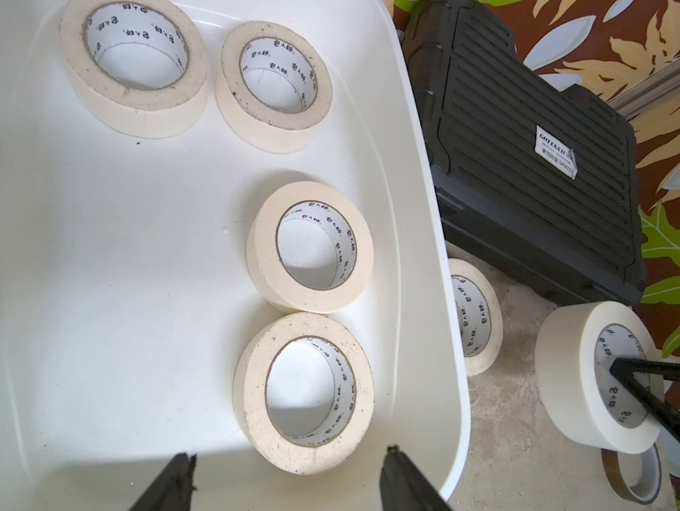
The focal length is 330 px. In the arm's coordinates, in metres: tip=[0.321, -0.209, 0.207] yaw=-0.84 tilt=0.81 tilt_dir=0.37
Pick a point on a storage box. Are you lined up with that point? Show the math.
Storage box: pixel (114, 264)
Going straight down, the gripper lands at: (212, 416)
Gap right in the picture ≈ -0.085 m
Gap up in the picture ≈ 0.111 m
Picture right, in the arm's axes = (cos(yaw), sin(yaw)) = (cos(-0.84), sin(-0.84)) = (0.667, -0.745)
Picture up, in the arm's axes = (-sin(yaw), cos(yaw)) = (0.745, 0.667)
Move = gap right × picture right + gap up × picture up = -0.085 × (0.667, -0.745) + 0.111 × (0.745, 0.667) = (0.026, 0.137) m
Goal = tip + move = (0.321, -0.209) + (0.026, 0.137) = (0.347, -0.072) m
Distance to move = √(0.026² + 0.137²) = 0.139 m
Lined up (within 0.02 m)? 0.139 ≥ 0.02, so no
